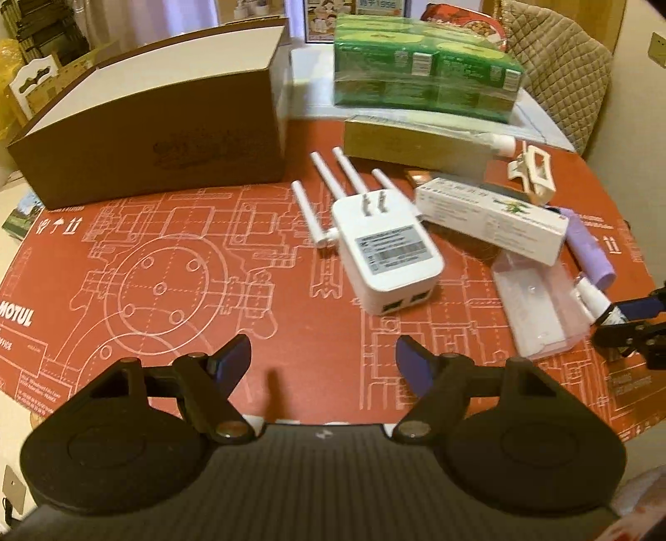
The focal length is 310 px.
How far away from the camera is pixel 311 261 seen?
0.240m

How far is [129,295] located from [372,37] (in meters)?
0.412

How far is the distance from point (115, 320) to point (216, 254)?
0.105 m

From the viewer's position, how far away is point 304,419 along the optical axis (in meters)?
0.172

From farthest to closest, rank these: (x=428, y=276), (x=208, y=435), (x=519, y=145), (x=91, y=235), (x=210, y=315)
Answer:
(x=519, y=145), (x=91, y=235), (x=210, y=315), (x=428, y=276), (x=208, y=435)

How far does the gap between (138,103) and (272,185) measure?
0.502 ft

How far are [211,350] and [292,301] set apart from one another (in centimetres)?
6.7

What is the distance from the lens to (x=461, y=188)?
0.237 metres

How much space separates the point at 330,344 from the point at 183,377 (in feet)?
0.416

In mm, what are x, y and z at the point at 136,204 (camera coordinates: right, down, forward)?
(-204, -65, 289)

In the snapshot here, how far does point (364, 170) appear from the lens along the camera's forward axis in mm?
306

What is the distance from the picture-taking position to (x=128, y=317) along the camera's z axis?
0.211 m

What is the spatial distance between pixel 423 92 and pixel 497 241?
0.259m

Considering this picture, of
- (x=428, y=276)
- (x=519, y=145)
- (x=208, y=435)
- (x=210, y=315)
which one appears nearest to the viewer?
(x=208, y=435)

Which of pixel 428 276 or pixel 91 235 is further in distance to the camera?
pixel 91 235

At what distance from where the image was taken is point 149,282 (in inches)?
9.08

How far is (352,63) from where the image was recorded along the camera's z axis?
1.085 ft

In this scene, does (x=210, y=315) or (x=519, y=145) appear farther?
(x=519, y=145)

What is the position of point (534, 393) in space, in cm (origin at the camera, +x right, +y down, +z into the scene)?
(6.2, 3.9, 7.1)

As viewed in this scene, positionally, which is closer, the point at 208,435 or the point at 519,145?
the point at 208,435

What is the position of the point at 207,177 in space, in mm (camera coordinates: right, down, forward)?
(-116, -86, 285)

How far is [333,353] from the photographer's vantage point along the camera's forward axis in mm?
197

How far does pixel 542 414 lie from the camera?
5.5 centimetres
